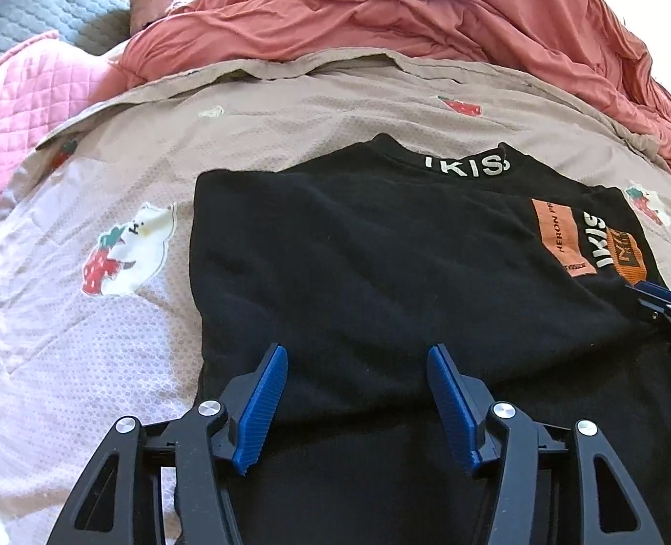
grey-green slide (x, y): grey-green slide not found
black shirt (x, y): (380, 261)
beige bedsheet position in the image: (268, 110)
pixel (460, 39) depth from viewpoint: 410 mm
